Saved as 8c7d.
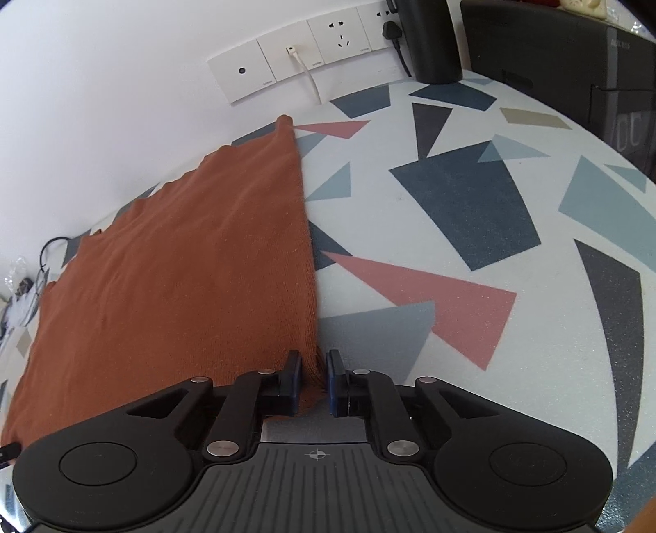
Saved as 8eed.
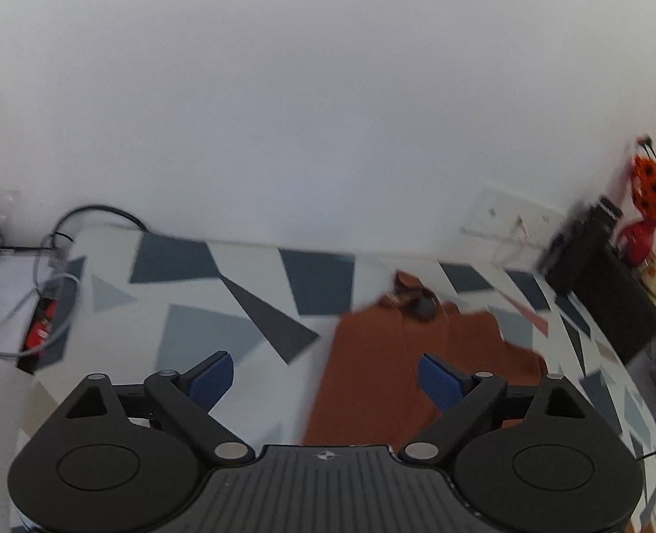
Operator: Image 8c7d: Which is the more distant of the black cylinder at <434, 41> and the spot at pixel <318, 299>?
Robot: black cylinder at <434, 41>
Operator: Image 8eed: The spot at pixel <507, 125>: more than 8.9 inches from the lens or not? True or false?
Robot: True.
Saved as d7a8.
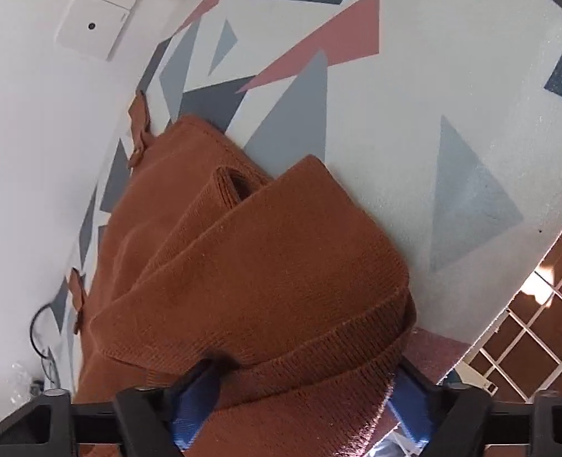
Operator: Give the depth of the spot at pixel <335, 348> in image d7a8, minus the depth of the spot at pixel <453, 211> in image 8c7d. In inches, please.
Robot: -3.3
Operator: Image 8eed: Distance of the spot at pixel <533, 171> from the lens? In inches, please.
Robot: 19.0
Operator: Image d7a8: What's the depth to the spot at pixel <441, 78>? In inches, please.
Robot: 6.6
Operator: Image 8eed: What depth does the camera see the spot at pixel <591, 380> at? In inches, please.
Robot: 16.4
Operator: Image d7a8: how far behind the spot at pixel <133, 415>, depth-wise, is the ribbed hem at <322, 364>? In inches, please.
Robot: 2.0
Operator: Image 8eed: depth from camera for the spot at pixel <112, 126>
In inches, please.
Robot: 11.0
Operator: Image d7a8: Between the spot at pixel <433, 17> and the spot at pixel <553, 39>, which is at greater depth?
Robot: spot at pixel <433, 17>
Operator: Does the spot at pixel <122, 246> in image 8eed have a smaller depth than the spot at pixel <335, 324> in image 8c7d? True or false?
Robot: False.
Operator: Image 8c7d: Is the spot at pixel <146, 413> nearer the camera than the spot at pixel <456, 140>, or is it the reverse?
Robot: spot at pixel <146, 413>
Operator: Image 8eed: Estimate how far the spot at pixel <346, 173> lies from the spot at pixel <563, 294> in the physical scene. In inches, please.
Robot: 23.5
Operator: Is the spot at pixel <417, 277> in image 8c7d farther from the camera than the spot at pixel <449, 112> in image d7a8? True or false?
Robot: True.
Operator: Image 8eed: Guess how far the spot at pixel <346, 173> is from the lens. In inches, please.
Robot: 16.0
